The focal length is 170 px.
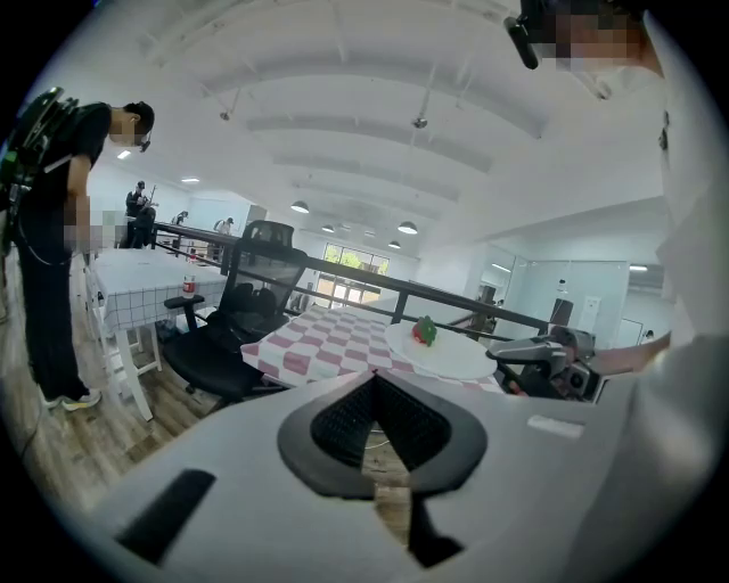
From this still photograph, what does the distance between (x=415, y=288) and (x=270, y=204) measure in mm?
6238

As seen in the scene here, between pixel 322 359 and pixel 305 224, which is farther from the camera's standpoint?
pixel 305 224

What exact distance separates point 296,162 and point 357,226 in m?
3.020

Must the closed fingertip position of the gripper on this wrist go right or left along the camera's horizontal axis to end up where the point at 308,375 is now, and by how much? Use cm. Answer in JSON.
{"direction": "left", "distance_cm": 19.9}

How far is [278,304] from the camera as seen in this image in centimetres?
98.0

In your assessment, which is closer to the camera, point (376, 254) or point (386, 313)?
point (386, 313)

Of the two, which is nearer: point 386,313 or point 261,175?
point 386,313

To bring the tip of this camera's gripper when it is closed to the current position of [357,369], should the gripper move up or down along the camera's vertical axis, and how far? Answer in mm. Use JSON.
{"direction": "down", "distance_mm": 206}

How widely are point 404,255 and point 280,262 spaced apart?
6.020m

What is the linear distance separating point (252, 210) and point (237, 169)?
1751 mm

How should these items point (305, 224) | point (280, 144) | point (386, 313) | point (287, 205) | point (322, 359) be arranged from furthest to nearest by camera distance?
point (305, 224)
point (287, 205)
point (280, 144)
point (386, 313)
point (322, 359)

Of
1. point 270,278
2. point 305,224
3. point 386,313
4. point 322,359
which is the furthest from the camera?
point 305,224

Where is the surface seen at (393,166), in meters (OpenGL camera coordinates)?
(0.598, 2.953, -3.553)

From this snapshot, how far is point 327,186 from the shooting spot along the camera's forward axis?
15.497ft

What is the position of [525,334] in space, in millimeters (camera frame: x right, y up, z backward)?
(3420, -945, -2919)

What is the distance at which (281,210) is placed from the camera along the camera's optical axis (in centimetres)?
552.5

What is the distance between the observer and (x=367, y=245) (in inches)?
281.75

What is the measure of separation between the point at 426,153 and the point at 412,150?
288 millimetres

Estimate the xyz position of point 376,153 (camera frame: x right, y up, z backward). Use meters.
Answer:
(0.181, 3.079, -3.240)

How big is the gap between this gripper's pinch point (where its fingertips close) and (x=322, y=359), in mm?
488

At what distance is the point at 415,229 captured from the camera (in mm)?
4195

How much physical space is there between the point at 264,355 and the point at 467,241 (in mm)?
4387

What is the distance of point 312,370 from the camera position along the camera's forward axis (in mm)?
501

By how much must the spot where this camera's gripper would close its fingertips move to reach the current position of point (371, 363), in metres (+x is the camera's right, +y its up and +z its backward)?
(0.005, -0.212, -0.487)

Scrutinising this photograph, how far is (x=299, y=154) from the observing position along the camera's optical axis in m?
3.570

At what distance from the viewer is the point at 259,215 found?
5.293m

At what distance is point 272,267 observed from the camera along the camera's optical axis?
3.259ft
